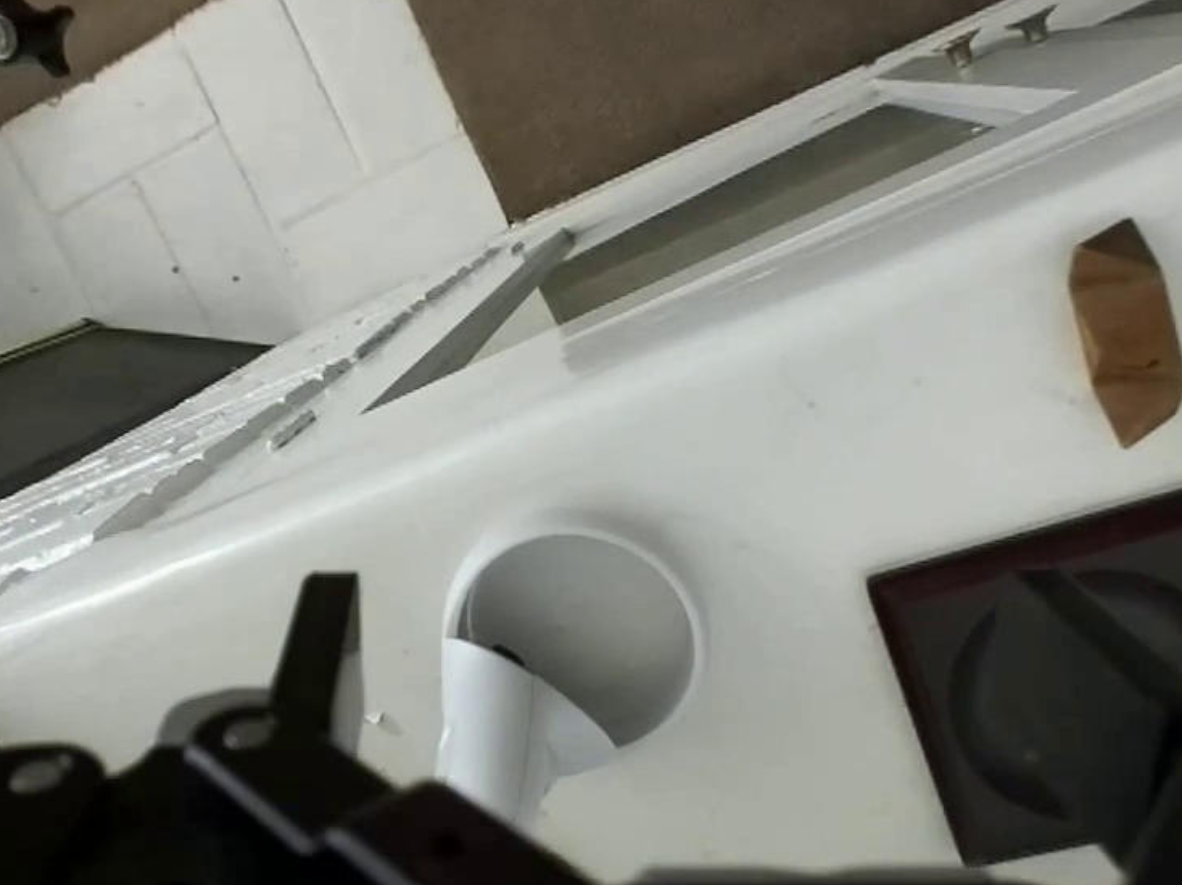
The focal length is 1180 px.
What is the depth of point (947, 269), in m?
0.365
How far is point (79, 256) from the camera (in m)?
1.807
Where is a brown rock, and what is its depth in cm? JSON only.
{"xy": [1116, 274], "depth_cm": 34.3}
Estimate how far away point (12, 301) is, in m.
1.861
